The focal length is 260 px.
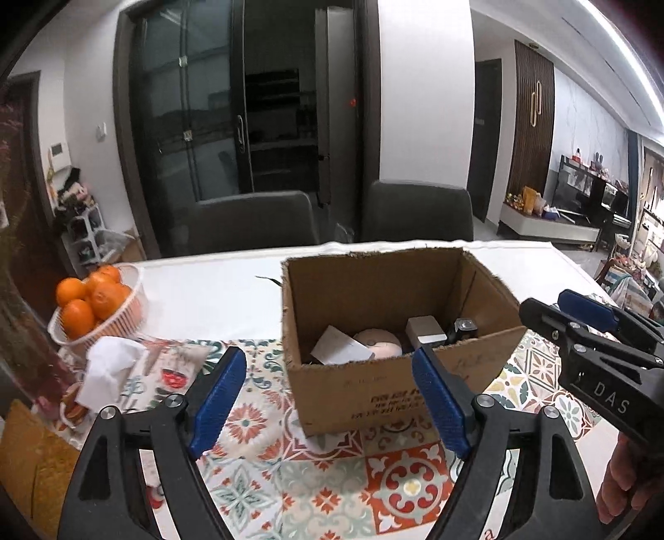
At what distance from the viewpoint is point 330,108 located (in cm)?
125.5

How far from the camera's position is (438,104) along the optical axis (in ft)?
3.465

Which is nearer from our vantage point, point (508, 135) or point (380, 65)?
point (380, 65)

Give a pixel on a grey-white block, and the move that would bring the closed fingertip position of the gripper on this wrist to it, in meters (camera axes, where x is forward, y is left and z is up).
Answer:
[425, 330], offset (0.199, -0.134, -0.032)

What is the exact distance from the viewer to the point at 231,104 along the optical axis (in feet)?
3.530

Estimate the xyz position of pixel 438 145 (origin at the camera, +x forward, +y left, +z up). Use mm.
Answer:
(1203, -624, 780)

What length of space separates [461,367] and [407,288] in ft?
0.472

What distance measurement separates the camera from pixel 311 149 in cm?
287.3

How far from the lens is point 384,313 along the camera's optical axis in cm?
34.1

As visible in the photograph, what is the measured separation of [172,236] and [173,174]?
1.445 feet

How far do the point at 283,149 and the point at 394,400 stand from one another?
322.4 cm

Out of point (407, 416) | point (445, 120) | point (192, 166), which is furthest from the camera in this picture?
point (192, 166)

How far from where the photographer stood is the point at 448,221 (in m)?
0.764

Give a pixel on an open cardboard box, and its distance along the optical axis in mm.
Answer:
[374,391], 195 mm

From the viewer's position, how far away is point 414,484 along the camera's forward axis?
0.198 metres

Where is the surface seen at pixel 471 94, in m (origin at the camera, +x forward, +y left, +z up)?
(1.004, -0.826, 1.089)

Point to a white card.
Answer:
(345, 347)

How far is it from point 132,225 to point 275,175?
6.844 ft

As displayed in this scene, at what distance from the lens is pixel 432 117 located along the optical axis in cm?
110.7

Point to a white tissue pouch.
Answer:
(112,366)
